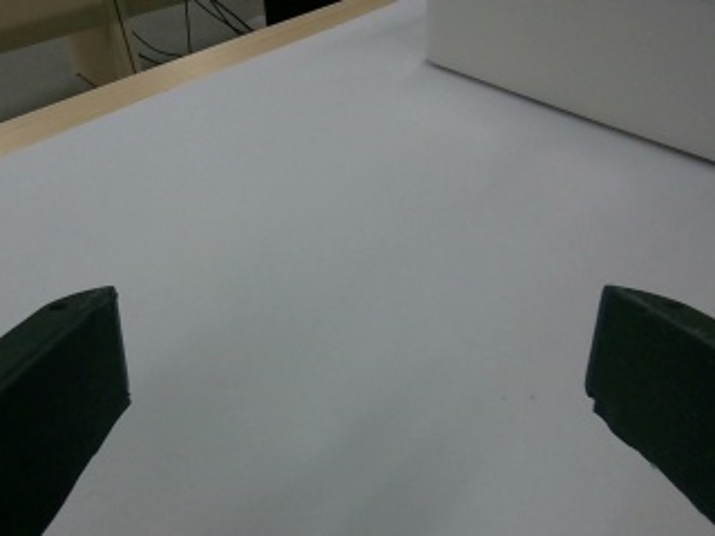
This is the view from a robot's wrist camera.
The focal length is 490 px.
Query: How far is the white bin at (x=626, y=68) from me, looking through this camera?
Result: 32.9 cm
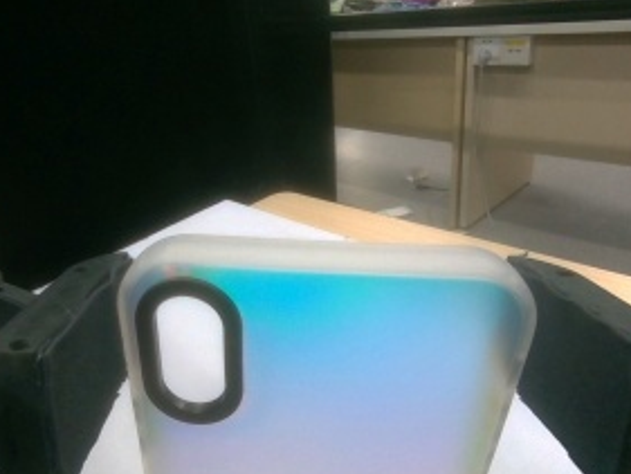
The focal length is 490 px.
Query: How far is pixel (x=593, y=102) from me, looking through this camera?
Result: 143.7 cm
